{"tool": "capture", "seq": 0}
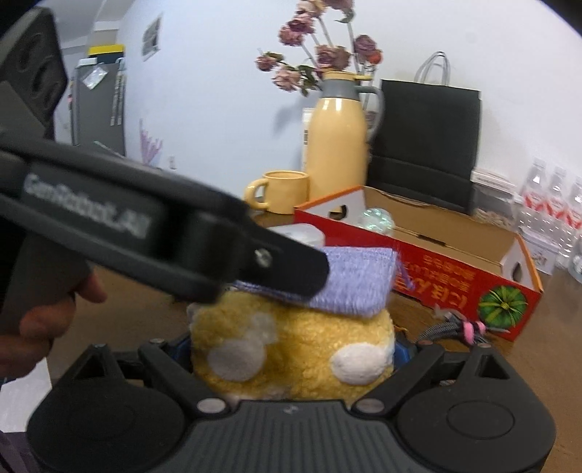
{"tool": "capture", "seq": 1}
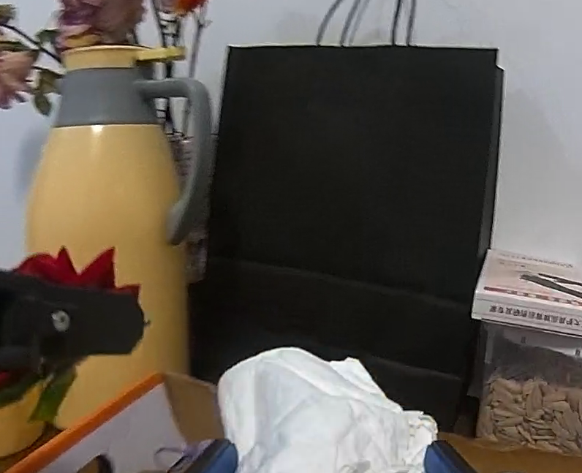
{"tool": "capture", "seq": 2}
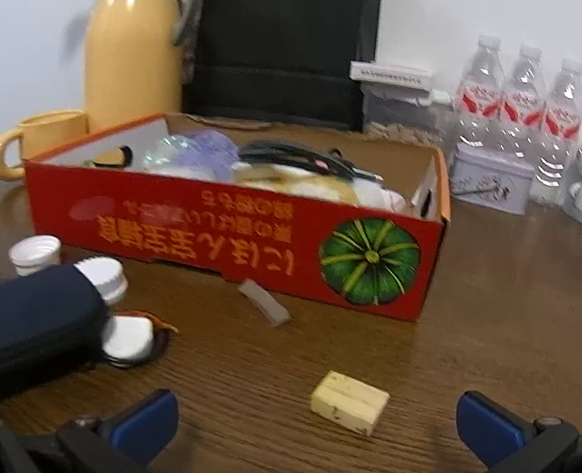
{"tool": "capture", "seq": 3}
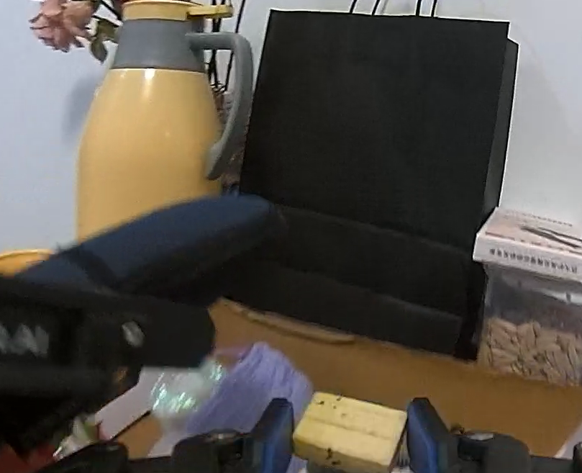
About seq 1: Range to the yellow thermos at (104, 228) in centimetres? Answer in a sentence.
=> The yellow thermos at (104, 228) sits about 38.9 centimeters away.
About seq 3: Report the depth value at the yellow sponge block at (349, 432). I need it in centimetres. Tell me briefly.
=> About 11.7 centimeters from the camera.
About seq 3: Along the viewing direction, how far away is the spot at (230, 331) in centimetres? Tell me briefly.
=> Roughly 42.7 centimeters from the viewpoint.
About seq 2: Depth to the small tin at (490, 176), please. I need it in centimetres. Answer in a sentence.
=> It's 49.2 centimeters away.
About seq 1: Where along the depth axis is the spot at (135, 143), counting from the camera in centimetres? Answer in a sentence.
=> I'd estimate 40.3 centimeters.
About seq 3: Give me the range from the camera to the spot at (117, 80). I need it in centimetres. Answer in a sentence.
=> I'd estimate 44.7 centimeters.
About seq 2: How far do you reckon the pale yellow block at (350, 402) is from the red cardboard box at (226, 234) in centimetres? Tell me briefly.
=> Roughly 13.7 centimeters in a straight line.
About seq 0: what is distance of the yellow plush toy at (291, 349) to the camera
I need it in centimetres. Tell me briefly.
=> Roughly 9.0 centimeters from the viewpoint.
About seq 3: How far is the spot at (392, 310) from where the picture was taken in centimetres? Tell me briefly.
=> Depth: 49.5 centimeters.
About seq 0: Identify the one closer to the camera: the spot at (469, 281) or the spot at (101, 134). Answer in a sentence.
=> The spot at (469, 281) is nearer.
